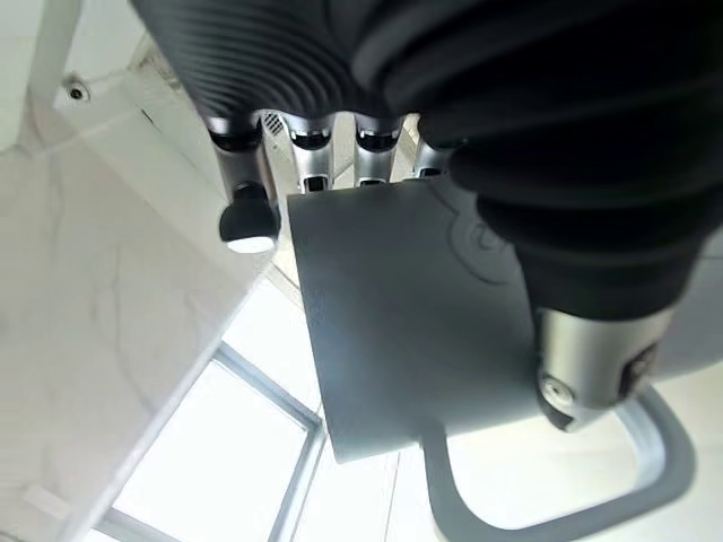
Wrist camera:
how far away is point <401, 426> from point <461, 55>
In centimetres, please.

8.1 cm

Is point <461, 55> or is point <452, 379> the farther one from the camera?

point <452, 379>

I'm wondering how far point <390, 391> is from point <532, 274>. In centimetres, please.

4.6 cm

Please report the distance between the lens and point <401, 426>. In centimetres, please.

9.2 cm

